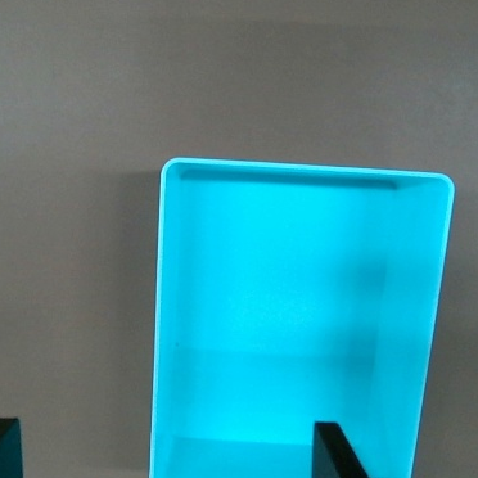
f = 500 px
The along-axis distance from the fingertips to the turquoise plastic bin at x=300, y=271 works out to 35.5 centimeters.
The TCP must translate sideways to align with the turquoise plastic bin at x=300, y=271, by 11.3 centimeters to the right.
